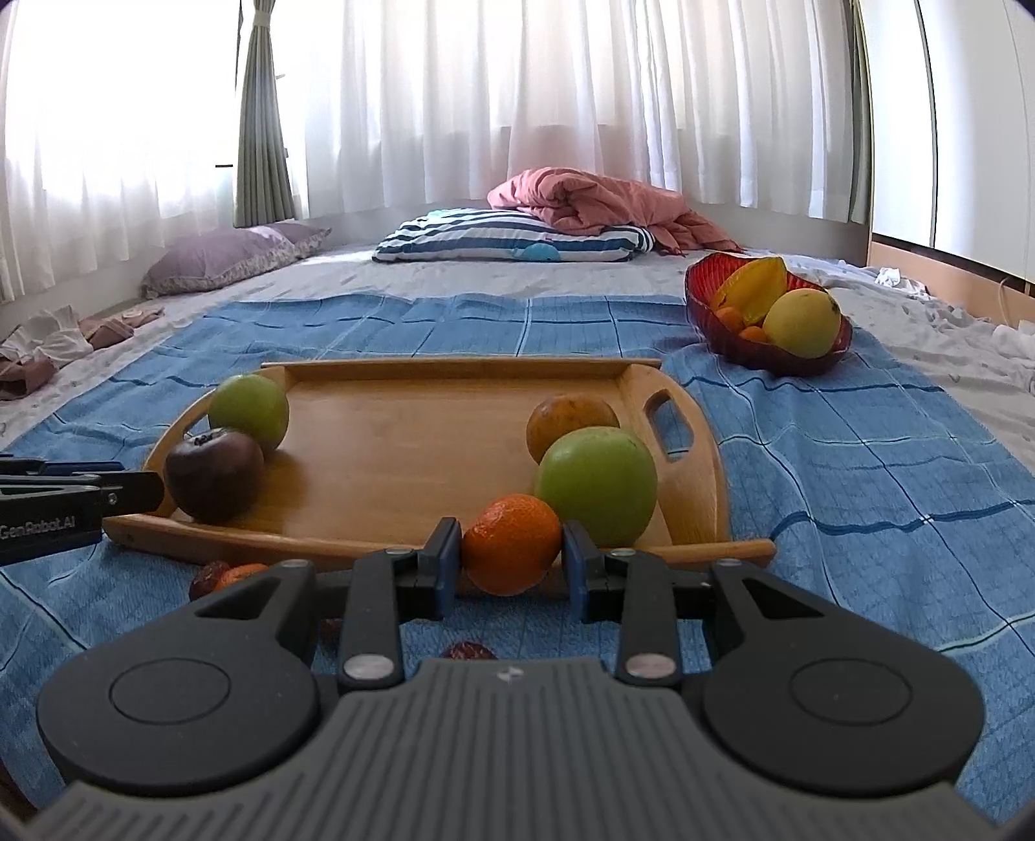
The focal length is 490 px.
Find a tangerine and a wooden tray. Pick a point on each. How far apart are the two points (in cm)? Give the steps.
Tangerine: pixel (512, 544), depth ~ 13.1 cm
Wooden tray: pixel (389, 447), depth ~ 32.4 cm
Gap in the image plane ~ 8.4 cm
Depth gap = 32.4 - 13.1 = 19.3 cm
Distance = sqrt(gap in the image plane**2 + depth gap**2) = sqrt(8.4**2 + 19.3**2) = 21.0 cm
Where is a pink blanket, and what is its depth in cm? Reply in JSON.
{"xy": [569, 200], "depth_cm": 111.3}
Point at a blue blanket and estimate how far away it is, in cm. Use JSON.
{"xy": [893, 506], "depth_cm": 24.1}
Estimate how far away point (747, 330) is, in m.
0.47
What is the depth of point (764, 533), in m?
0.23
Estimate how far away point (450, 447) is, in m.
0.32
